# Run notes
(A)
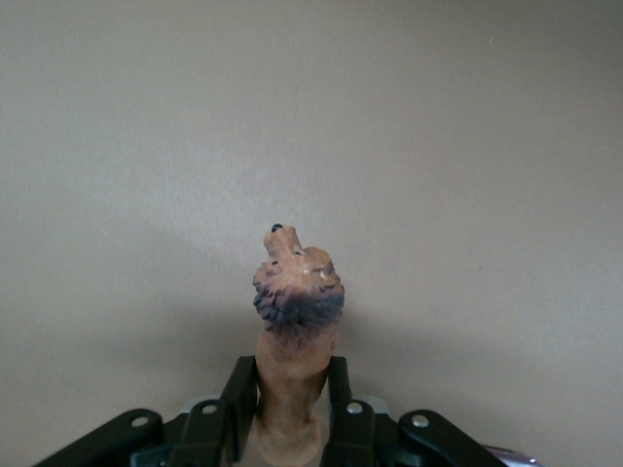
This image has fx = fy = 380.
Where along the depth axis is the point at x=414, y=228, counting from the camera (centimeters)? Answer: about 21.1 centimetres
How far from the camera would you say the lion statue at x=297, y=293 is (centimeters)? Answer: about 11.7 centimetres
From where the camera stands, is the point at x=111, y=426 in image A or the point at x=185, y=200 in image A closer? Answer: the point at x=111, y=426 in image A
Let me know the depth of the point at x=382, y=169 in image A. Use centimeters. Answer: about 21.3 centimetres
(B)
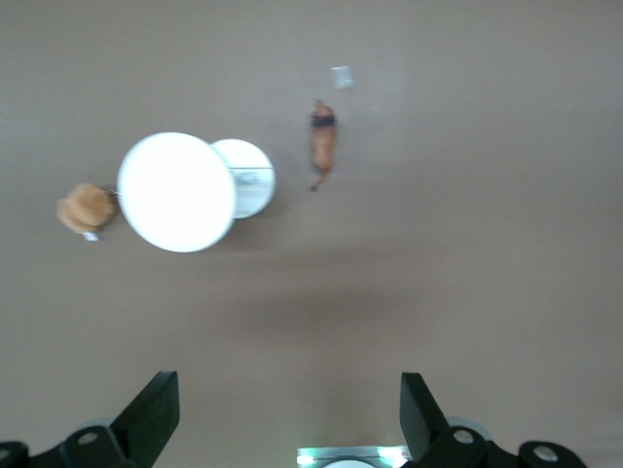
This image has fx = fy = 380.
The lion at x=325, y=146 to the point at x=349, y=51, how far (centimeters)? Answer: about 15.2 centimetres
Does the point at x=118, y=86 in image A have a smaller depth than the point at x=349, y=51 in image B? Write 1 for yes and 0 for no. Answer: 1
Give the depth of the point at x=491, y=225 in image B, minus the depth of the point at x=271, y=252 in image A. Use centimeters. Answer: 47.9 centimetres
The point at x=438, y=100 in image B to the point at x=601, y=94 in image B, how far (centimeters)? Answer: about 24.4 centimetres
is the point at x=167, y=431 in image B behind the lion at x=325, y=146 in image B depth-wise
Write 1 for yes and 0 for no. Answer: 0
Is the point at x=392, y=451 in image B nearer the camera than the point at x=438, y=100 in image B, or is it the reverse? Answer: the point at x=438, y=100 in image B
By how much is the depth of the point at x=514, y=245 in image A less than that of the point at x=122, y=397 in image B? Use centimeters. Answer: 45.4 centimetres
